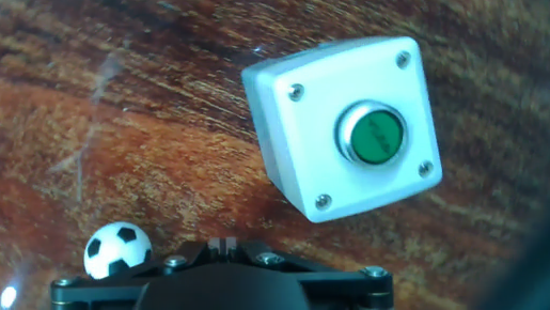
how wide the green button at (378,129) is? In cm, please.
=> 2.3 cm
